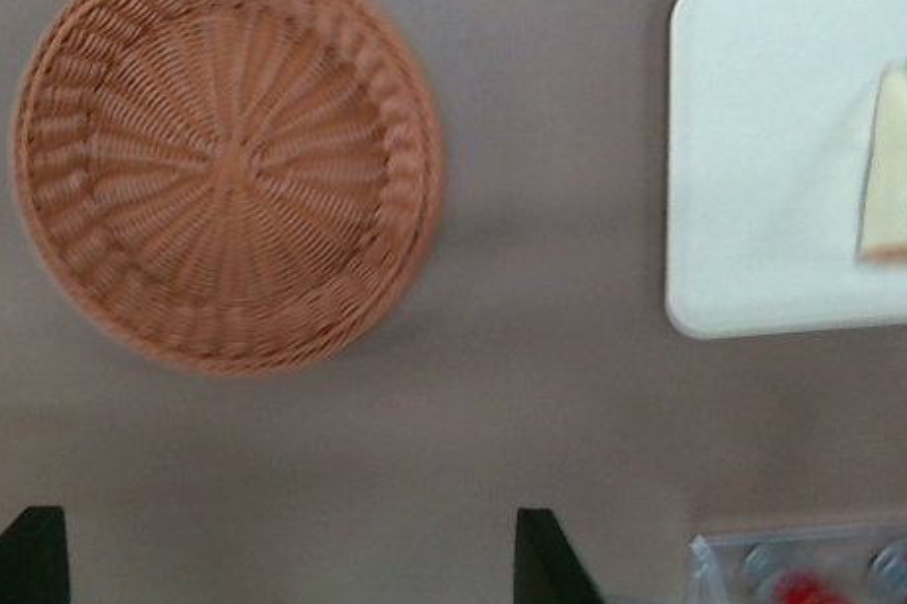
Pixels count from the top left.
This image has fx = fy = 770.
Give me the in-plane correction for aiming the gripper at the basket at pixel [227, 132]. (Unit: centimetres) left 7.7cm; up 8.9cm
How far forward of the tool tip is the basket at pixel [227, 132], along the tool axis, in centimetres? ~41.0cm
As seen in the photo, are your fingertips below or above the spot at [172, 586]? above
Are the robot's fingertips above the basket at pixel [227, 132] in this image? no
